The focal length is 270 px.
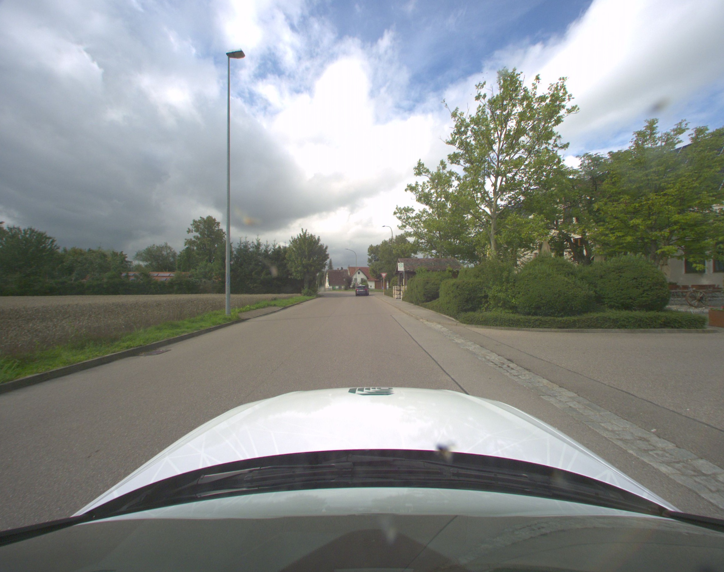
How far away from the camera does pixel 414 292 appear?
1767cm

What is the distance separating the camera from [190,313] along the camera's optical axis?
39.2 feet

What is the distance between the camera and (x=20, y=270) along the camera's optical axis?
35845 mm

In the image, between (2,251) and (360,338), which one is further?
(2,251)

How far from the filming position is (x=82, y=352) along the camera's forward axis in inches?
239

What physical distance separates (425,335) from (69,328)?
30.8 ft

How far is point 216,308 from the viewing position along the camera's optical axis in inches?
557

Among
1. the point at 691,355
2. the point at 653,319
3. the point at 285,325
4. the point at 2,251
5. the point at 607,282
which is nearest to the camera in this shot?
the point at 691,355

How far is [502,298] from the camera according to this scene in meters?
9.09

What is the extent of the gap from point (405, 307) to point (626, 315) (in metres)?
10.4

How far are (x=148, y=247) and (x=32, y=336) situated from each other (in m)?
81.5

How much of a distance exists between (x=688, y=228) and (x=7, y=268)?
69.1 meters

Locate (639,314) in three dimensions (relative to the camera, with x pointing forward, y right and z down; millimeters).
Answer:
(8018, 8062, 889)

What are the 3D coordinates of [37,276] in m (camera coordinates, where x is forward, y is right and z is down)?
(38.97, -47.34, -1.15)

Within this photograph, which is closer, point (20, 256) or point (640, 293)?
point (640, 293)

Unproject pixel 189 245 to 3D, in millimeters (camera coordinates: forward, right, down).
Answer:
(77058, -50550, -11012)

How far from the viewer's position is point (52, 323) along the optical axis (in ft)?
23.3

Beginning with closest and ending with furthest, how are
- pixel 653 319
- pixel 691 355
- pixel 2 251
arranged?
1. pixel 691 355
2. pixel 653 319
3. pixel 2 251

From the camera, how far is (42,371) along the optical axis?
192 inches

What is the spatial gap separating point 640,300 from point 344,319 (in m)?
10.3

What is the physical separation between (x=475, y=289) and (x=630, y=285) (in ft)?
14.5

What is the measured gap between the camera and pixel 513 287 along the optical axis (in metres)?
9.03

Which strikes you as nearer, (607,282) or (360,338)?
(360,338)
